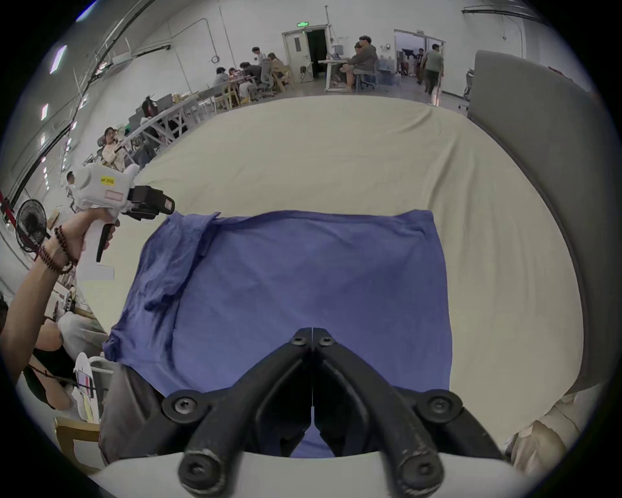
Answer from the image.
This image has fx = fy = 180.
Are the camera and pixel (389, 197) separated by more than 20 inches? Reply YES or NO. NO.
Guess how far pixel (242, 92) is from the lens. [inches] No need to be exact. Roughly 126 inches.
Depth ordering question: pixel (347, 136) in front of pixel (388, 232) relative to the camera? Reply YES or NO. NO.
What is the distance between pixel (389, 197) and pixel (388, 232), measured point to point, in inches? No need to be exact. Roughly 3 inches.
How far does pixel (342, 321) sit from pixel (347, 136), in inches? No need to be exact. Roughly 20 inches.
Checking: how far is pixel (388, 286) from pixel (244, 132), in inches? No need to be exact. Roughly 30 inches.
